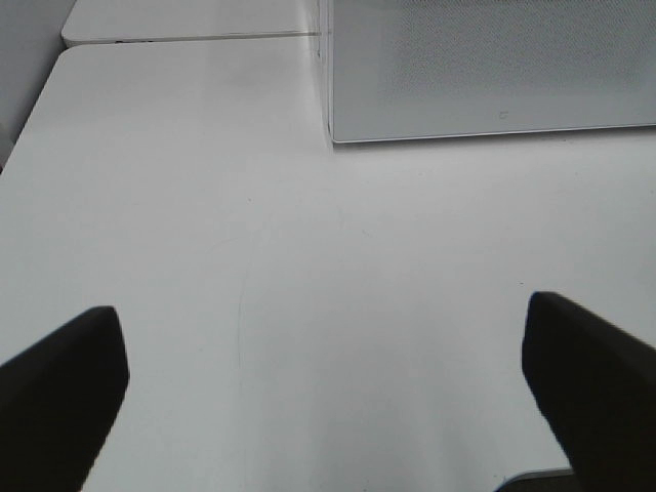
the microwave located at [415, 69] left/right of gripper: right
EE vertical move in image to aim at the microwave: up
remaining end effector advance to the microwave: 38.3cm
